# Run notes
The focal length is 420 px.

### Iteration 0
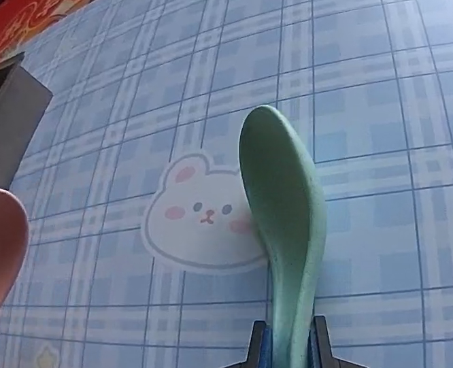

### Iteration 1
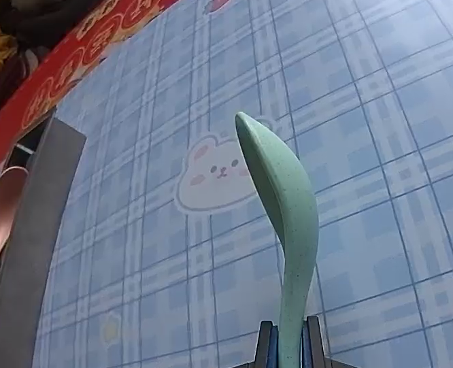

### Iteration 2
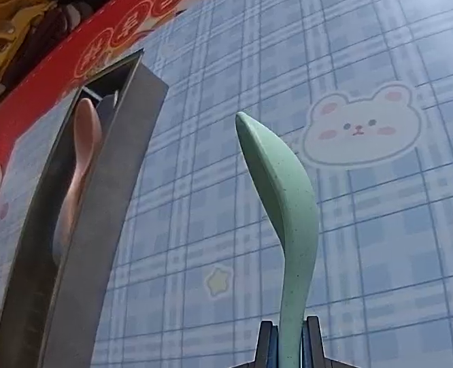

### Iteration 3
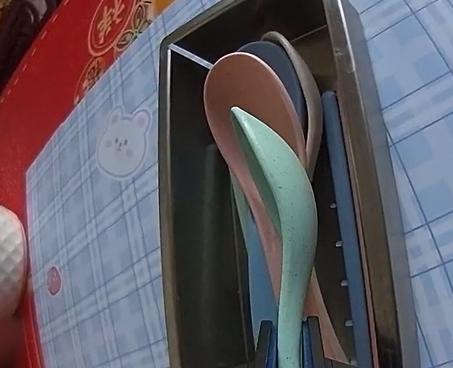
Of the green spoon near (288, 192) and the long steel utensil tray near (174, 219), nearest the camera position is the green spoon.
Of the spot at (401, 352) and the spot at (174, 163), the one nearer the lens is the spot at (401, 352).
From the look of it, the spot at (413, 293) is 13.8 cm from the camera.
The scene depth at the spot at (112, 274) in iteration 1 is 24.1 cm.
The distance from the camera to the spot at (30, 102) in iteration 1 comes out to 57.3 cm.
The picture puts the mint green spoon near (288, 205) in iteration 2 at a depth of 11.6 cm.
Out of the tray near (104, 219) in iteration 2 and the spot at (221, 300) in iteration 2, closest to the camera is the spot at (221, 300) in iteration 2.
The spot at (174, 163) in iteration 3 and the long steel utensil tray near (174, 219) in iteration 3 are 2.5 cm apart.
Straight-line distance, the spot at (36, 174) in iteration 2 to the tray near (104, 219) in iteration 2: 23.0 cm.
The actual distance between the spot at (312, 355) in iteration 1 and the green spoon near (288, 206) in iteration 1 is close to 4.1 cm.
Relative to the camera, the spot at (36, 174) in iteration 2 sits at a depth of 46.1 cm.
